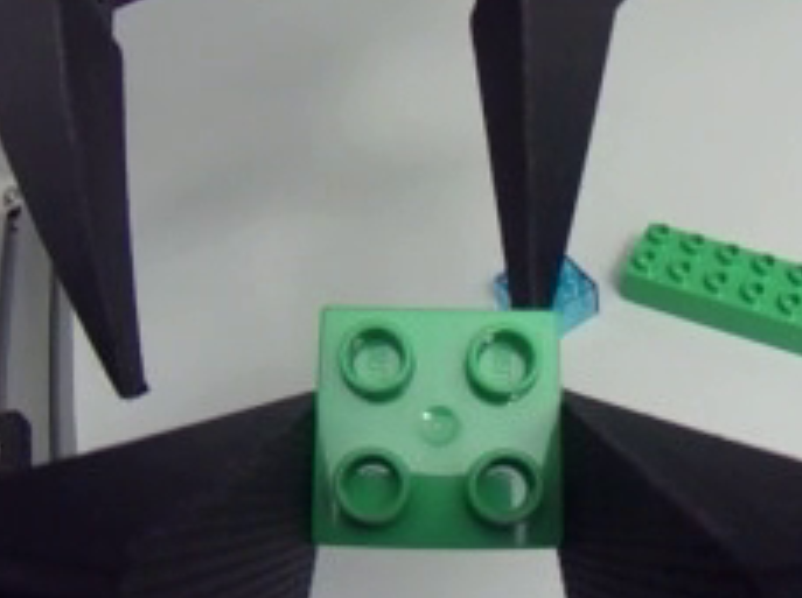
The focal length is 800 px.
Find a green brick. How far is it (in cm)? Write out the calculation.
Position in the image: (436, 379)
Endpoints: (437, 312), (437, 547)
Size in the image = 547 - 312 = 235 px
Physical size ≈ 3.0 cm
Depth = focal length * physical size / size in the image = 800 * 3.0 / 235 = 10.2 cm
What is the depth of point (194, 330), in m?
0.37
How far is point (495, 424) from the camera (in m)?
0.10
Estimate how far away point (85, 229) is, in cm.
12.3
